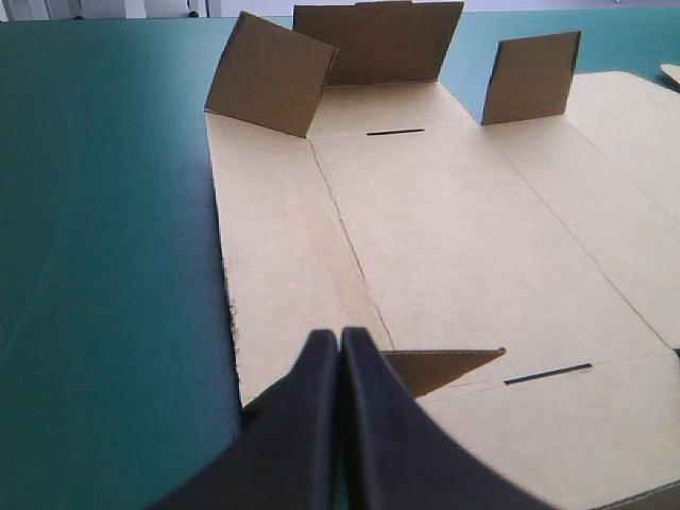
[request] How far does the camera sit from the spot at column 231, row 130? Roughly is fine. Write numbers in words.
[reply] Forty-eight centimetres
[request] What's the distance to the spot at column 508, row 359 from the camera position? Roughly is fine. Write numbers in words.
[reply] Thirty-two centimetres
[request] distance camera the spot at column 270, row 29
Roughly is fine. Write numbers in words.
[reply] Forty-two centimetres
